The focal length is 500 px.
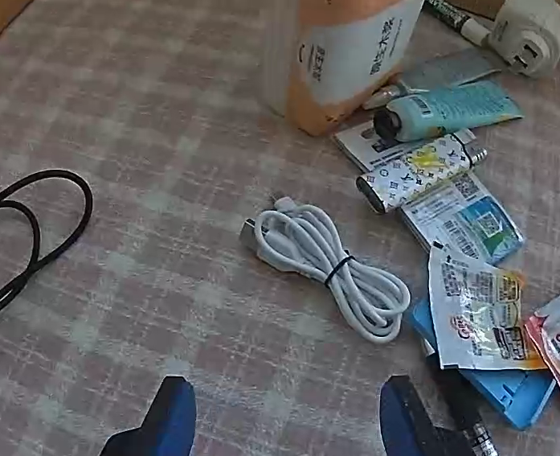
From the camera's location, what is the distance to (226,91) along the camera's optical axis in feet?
0.935

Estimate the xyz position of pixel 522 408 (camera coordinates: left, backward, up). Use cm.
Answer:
(-10.7, -18.7, -7.8)

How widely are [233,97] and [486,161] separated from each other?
0.499ft

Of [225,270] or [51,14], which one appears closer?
[225,270]

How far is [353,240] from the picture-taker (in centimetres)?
23.8

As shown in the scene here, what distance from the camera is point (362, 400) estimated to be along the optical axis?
0.653 feet

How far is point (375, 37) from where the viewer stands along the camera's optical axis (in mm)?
219

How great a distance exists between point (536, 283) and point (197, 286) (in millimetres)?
170

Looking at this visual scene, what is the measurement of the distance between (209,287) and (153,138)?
96 millimetres

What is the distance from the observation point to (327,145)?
266 millimetres

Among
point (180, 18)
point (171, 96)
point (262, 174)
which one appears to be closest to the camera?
point (262, 174)

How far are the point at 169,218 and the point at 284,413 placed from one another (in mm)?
110

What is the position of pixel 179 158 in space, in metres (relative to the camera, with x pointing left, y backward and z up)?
(0.054, -0.260, 0.038)

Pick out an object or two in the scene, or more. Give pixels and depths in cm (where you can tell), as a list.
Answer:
- tissue pack [351, 15]: 19.5 cm
- checked woven cloth [154, 132]: 26.8 cm
- white cable [331, 264]

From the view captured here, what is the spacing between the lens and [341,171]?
0.846 ft

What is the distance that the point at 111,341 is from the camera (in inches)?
8.20

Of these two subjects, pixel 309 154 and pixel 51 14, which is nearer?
pixel 309 154

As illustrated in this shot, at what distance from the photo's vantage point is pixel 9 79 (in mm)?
292
